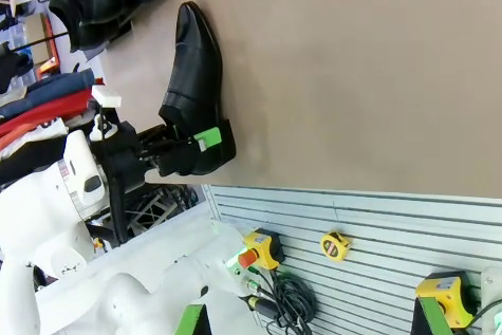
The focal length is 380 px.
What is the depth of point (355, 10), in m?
0.36
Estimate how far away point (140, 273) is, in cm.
193.6
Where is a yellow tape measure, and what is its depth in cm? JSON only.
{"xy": [334, 244], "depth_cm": 75.4}
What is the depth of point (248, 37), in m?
0.49
